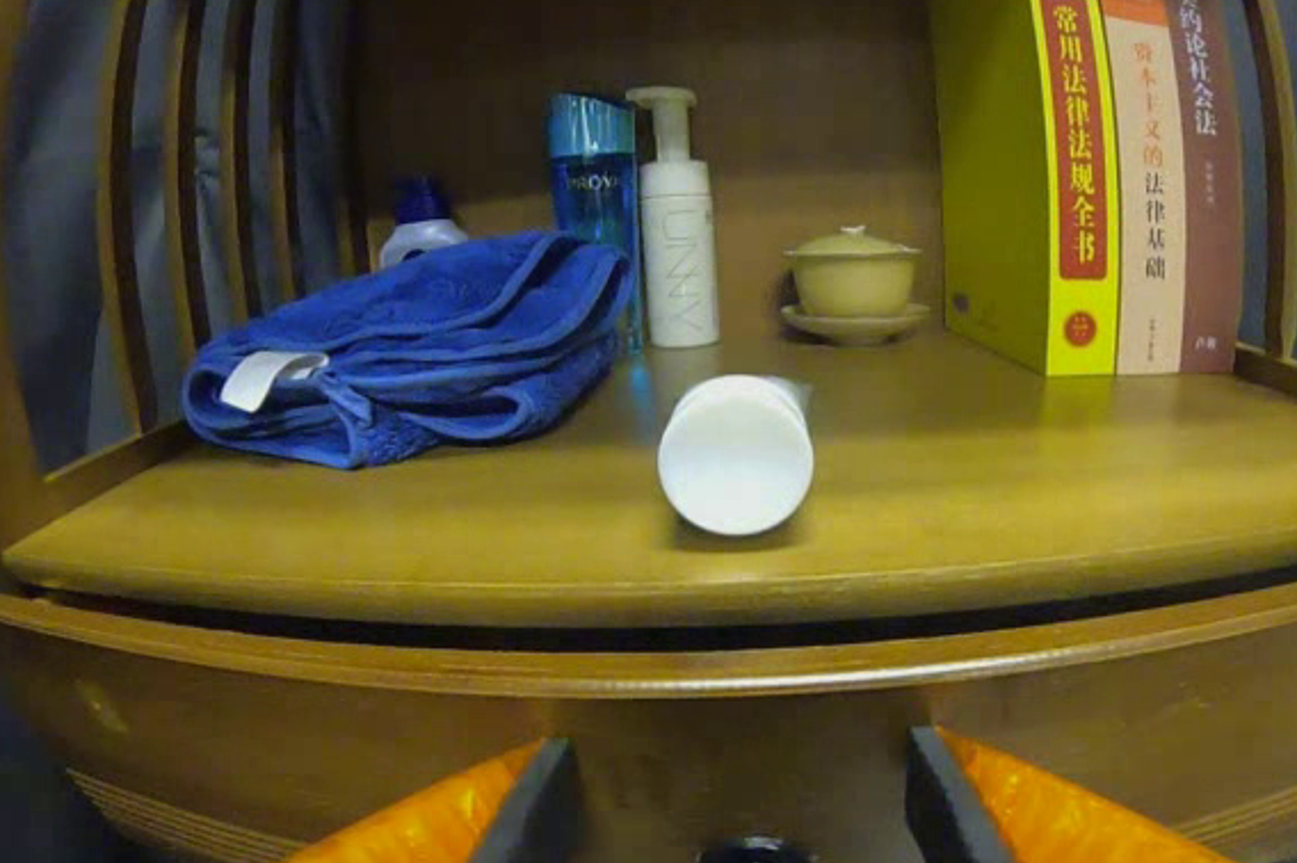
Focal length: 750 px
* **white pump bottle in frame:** yep
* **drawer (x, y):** (750, 724)
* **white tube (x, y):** (738, 453)
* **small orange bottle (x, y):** small orange bottle not found
